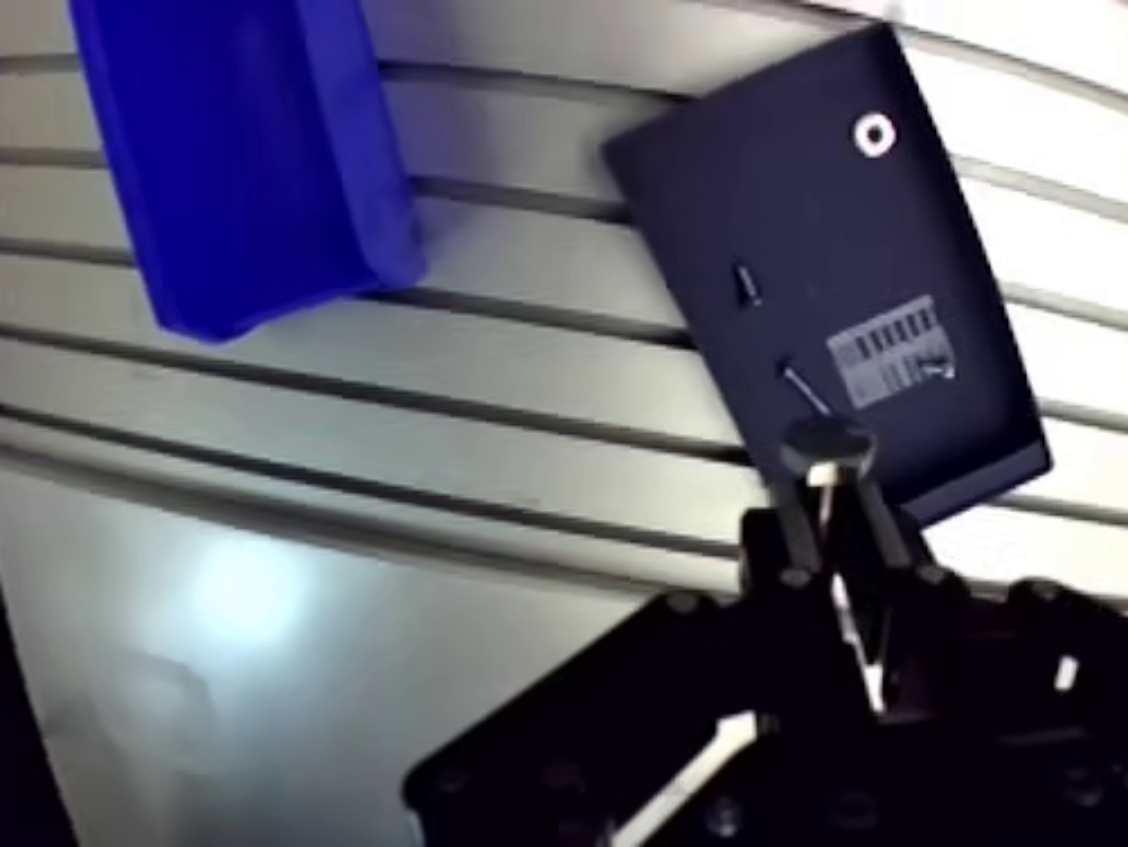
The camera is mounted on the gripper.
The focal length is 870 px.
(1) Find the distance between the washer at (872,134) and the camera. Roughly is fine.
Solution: 34 cm
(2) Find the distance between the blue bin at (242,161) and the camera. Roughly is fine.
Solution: 35 cm
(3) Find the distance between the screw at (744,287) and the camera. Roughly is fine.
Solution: 36 cm
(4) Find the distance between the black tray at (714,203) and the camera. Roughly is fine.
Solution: 35 cm
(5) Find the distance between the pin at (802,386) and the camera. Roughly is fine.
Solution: 37 cm
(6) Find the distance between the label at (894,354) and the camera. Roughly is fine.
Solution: 37 cm
